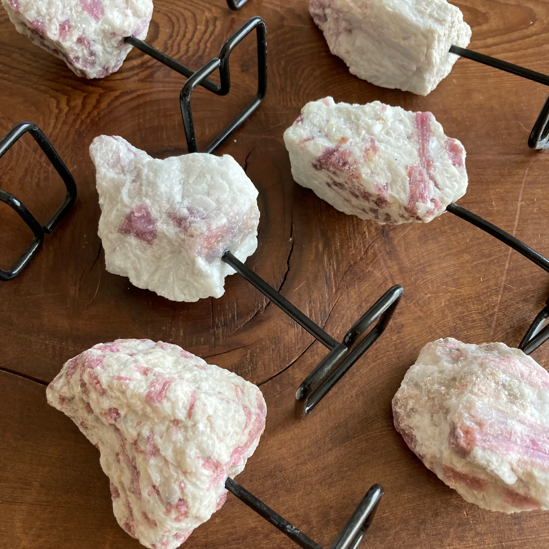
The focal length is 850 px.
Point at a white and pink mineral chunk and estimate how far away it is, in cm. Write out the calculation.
Location: (376, 160)
Edge pixels: (283, 135), (466, 184)
Apparent size = √((466 − 283)² + (184 − 135)²) = 189 px
Actual size ≈ 6.2 cm
Depth = focal length × actual size ÷ apparent size = 850 × 6.2 ÷ 189 = 27.9 cm
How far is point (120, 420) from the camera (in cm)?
24.3
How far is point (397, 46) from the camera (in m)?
0.303
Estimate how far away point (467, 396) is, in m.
0.249
